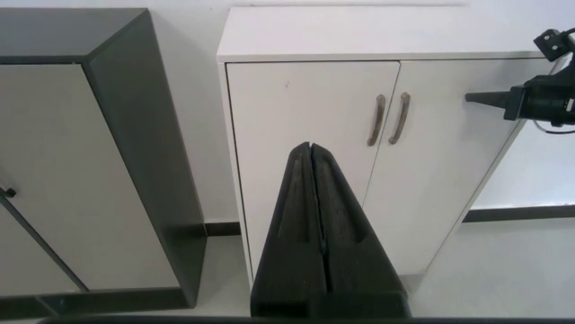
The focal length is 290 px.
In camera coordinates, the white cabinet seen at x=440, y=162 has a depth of 0.530 metres.
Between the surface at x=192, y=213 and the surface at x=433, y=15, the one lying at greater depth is the surface at x=192, y=213.
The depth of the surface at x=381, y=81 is 0.414 metres.
